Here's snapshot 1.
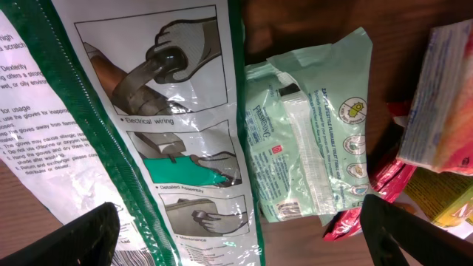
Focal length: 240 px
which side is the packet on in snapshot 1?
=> left
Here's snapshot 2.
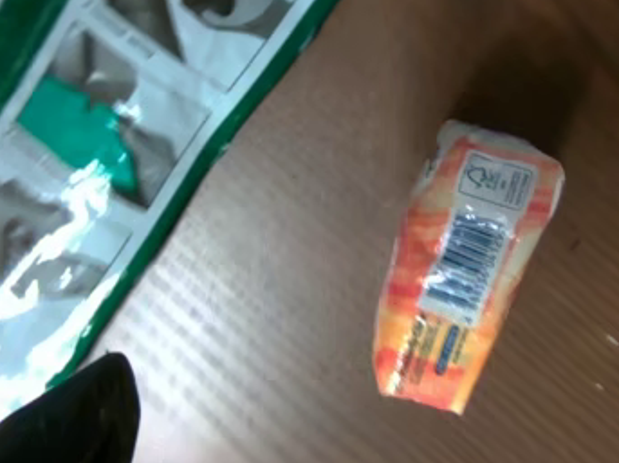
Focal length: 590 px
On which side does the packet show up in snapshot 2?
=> right
